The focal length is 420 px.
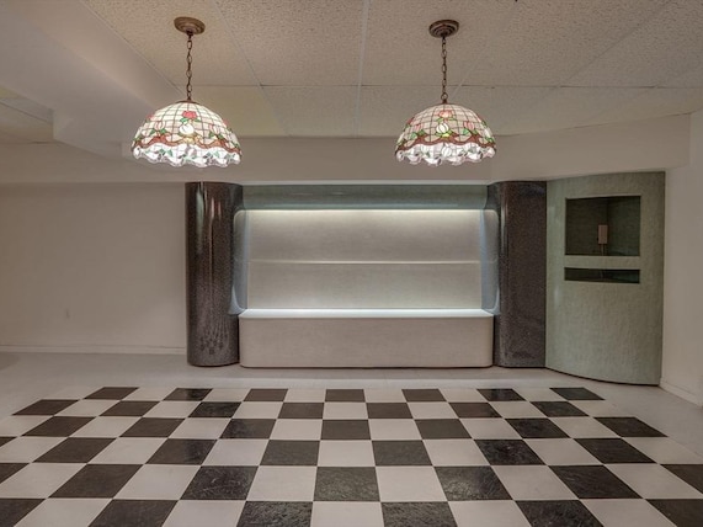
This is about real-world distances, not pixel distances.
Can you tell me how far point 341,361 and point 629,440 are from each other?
9.70 feet

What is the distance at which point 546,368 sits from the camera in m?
5.27

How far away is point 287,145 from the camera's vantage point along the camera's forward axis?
205 inches

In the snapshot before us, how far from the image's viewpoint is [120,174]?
5.41 metres

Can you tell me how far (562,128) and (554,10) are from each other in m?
2.65

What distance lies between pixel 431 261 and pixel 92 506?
4.50 m

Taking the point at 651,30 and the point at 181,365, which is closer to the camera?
the point at 651,30

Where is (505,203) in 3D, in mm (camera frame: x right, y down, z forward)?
(1882, -732, 5242)

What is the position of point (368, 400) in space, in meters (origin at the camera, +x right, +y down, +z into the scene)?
(0.16, 1.33, 4.11)

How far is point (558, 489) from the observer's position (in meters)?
2.61

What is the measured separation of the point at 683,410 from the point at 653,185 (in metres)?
2.27

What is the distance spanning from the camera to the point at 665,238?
4.57m

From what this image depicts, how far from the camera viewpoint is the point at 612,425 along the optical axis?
358cm

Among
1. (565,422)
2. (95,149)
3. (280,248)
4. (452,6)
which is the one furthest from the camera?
(280,248)

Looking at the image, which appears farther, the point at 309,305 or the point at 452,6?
the point at 309,305

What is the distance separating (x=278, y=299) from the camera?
5807 mm

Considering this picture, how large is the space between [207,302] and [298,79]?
2.95m

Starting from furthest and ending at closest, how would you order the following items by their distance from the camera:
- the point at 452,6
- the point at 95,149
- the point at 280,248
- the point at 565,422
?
the point at 280,248 → the point at 95,149 → the point at 565,422 → the point at 452,6

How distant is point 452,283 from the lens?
5829 millimetres

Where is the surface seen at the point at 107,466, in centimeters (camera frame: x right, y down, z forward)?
(-165, 137, 284)

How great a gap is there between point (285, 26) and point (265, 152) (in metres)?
2.68

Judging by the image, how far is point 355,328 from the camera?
5202 mm

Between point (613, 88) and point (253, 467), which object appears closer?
point (253, 467)
